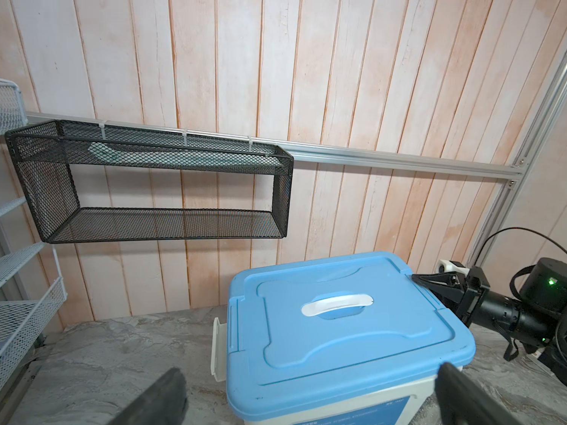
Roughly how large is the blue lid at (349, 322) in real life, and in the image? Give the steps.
Actual span ≈ 32.3 cm
Edges: (227, 351), (440, 302)
Apparent span = √((440 − 227)² + (351 − 302)²) = 219 px
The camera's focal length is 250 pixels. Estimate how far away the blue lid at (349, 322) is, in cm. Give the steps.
Distance from the camera = focal length × actual span / apparent span = 250 × 32.3 / 219 = 36.9 cm
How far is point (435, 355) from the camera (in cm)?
33.0
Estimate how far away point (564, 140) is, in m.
0.679
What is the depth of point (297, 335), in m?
0.353
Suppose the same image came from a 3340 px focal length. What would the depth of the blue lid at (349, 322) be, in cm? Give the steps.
Distance from the camera = focal length × actual span / apparent span = 3340 × 32.3 / 219 = 492.6 cm
